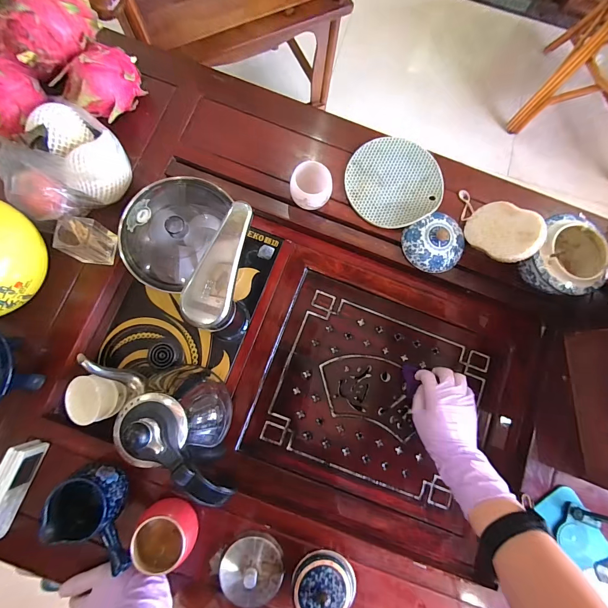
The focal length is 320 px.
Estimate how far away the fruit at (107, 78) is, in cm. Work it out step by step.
Edge pixels: (64, 67), (135, 108)
True span: about 12.4 cm
Span in the image = sqrt((135 - 64)^2 + (108 - 67)^2) = 82 px
Distance from the camera = focal length * true span / span in the image = 320 * 12.4 / 82 = 48.4 cm
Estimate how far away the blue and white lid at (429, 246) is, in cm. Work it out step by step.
Edge pixels: (400, 242), (465, 243)
True span: about 10.2 cm
Span in the image = sqrt((465 - 400)^2 + (243 - 242)^2) = 65 px
Distance from the camera = focal length * true span / span in the image = 320 * 10.2 / 65 = 50.2 cm
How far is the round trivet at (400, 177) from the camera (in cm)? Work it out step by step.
Edge pixels: (343, 182), (444, 182)
True span: about 16.7 cm
Span in the image = 444 - 343 = 101 px
Distance from the camera = focal length * true span / span in the image = 320 * 16.7 / 101 = 52.9 cm
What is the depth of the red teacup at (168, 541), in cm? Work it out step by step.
Edge pixels: (164, 498), (164, 575)
True span: about 9.9 cm
Span in the image = 575 - 498 = 77 px
Distance from the camera = focal length * true span / span in the image = 320 * 9.9 / 77 = 41.1 cm
